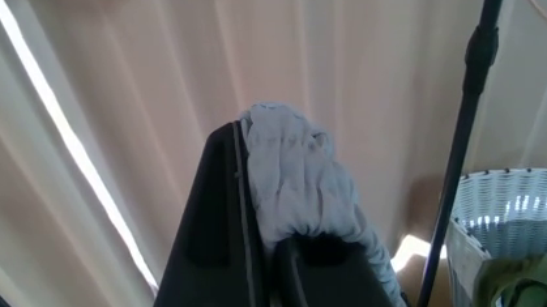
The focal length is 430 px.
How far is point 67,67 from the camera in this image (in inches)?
21.51

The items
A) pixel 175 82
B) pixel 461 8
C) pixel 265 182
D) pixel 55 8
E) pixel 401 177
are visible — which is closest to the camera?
pixel 265 182

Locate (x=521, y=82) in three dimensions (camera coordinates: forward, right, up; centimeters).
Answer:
(96.0, 50.8, 14.7)

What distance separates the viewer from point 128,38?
0.60 metres

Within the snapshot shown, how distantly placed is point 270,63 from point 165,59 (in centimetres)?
18.0

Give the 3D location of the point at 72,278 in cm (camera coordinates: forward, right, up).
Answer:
(86.7, -43.1, -26.8)

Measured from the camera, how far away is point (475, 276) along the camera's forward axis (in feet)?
2.37

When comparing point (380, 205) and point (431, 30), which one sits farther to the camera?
point (380, 205)

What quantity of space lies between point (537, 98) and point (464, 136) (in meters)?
0.46

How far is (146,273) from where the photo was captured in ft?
2.91

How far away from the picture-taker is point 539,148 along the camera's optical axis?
113.9cm

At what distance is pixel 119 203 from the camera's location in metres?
0.73

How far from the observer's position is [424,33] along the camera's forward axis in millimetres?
796

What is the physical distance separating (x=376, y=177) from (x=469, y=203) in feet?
0.63

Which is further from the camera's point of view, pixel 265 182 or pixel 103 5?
pixel 103 5

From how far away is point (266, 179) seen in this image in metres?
0.09

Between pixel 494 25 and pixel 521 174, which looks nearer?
pixel 494 25

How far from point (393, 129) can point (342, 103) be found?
138 millimetres

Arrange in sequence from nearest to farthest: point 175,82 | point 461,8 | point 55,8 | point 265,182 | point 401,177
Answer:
point 265,182 → point 55,8 → point 175,82 → point 461,8 → point 401,177

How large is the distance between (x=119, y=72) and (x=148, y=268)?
0.43 metres

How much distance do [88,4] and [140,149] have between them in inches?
10.24

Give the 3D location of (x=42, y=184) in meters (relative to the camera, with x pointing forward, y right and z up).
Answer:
(0.715, -0.412, -0.055)

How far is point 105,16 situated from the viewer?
1.920 ft
